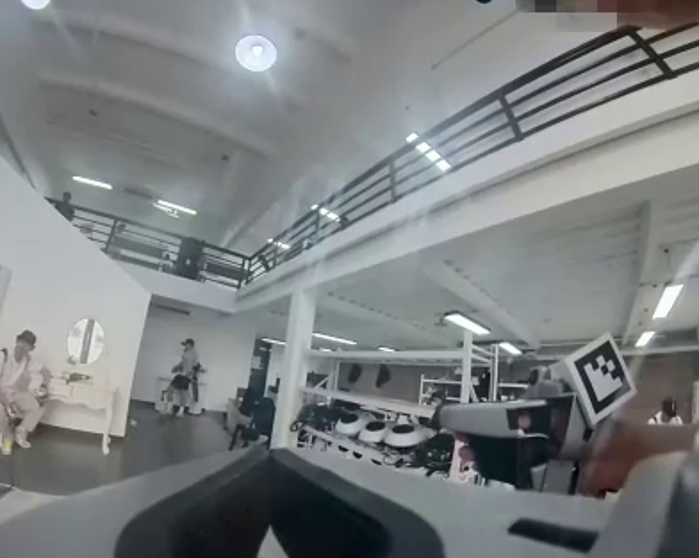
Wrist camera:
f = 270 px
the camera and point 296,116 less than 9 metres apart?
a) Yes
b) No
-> a) Yes
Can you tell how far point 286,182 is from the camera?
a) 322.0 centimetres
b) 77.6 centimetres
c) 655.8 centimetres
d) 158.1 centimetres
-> c) 655.8 centimetres
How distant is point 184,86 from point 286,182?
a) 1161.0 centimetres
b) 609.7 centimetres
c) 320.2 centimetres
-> c) 320.2 centimetres
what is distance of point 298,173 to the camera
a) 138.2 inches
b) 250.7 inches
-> b) 250.7 inches
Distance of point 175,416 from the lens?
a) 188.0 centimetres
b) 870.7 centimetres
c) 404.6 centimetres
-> c) 404.6 centimetres
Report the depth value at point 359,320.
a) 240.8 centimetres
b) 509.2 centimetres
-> b) 509.2 centimetres
